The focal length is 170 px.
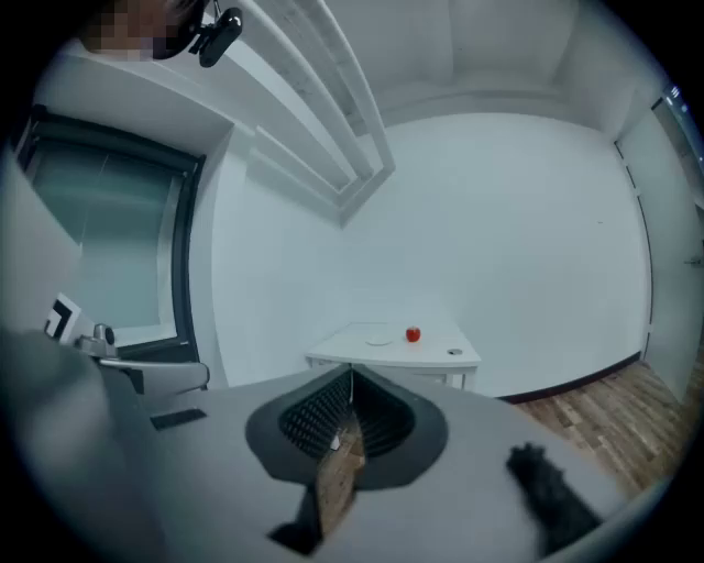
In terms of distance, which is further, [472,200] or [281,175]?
[472,200]

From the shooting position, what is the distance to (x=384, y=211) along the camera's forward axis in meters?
1.25

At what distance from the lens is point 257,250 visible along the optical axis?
0.66m

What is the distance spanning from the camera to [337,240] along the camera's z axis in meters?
1.31

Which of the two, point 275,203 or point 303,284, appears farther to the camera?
point 303,284

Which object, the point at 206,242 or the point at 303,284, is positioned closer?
the point at 206,242

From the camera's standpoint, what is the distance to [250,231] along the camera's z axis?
625 millimetres

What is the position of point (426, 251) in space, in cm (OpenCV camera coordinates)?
(52.4, -21.0, 112.9)

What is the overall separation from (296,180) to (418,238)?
3.012 ft

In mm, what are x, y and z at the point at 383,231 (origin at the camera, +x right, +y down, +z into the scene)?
(234, -383, 1257)

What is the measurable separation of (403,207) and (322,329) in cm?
106.3

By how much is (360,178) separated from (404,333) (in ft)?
4.29

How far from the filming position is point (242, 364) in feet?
1.54

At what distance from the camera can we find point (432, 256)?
43.68 inches

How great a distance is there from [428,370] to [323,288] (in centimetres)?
75.9

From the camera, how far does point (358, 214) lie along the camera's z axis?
1345mm

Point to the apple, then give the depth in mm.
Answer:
(413, 334), 834 mm

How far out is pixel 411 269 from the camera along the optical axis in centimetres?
116.9
